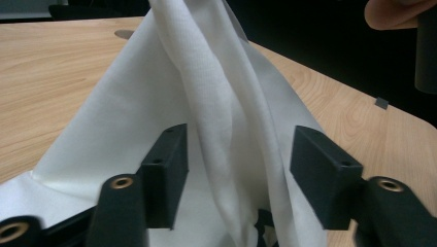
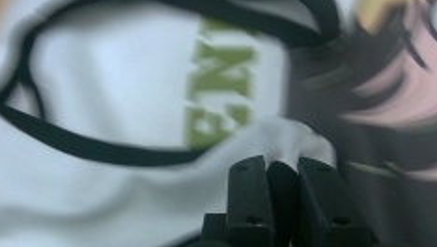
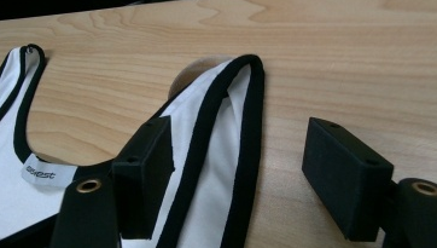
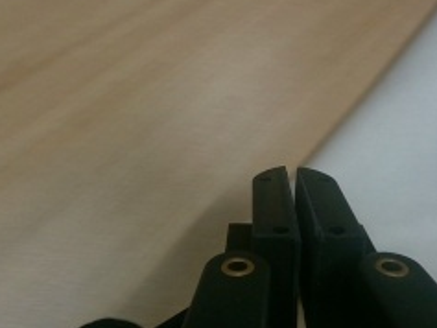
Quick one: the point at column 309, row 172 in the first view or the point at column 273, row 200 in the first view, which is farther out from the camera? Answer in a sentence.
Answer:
The point at column 273, row 200 in the first view is further away.
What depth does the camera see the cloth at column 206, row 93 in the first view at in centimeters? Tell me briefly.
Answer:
Around 9.9 cm.
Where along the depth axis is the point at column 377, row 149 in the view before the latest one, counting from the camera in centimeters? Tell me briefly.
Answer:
10.6 cm.
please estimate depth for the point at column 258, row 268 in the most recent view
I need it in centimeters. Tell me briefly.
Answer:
6.8 cm.
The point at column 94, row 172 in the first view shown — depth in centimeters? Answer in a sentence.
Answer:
It's roughly 15.4 cm from the lens.
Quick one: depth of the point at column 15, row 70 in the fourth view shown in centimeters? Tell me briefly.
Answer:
13.9 cm.
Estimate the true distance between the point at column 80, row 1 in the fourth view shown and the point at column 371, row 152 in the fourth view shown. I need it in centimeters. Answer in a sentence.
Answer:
I get 11.9 cm.
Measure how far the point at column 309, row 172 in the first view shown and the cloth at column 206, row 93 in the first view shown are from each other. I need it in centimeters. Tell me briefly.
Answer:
5.3 cm or so.
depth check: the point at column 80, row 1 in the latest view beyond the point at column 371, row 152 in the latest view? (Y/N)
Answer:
Y
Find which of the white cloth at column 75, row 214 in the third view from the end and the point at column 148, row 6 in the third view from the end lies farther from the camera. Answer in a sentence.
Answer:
The point at column 148, row 6 in the third view from the end, it's more distant.
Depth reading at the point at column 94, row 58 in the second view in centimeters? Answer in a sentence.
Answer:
I'd say 17.0 cm.
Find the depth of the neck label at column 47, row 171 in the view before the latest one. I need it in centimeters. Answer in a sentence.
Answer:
The neck label at column 47, row 171 in the view before the latest one sits about 16.8 cm away.
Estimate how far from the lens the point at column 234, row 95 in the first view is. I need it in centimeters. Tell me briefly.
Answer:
Depth: 10.9 cm.
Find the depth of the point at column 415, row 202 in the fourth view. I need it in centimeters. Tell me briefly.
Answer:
11.6 cm, roughly.
